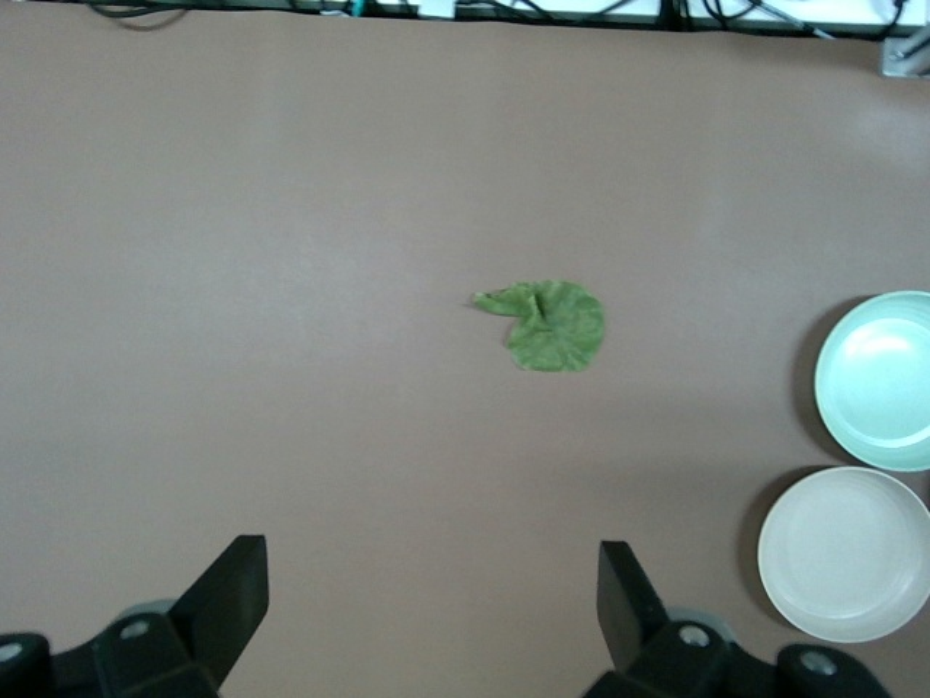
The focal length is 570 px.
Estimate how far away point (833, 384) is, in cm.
63.2
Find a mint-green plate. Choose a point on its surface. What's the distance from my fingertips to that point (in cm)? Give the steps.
Where the fingertips would meet: at (434, 568), depth ~ 16.4 cm
Mint-green plate: at (874, 364), depth ~ 63.2 cm
Forward = object depth - fingertip depth = 63.2 - 16.4 = 46.8 cm
Right of the fingertips ~ 46.8 cm
Down from the fingertips ~ -5.2 cm
Straight-line distance = sqrt(forward**2 + right**2 + down**2) = sqrt(46.8**2 + 46.8**2 + (-5.2)**2) = 66.4 cm
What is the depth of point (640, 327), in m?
0.643
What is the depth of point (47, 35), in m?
0.646
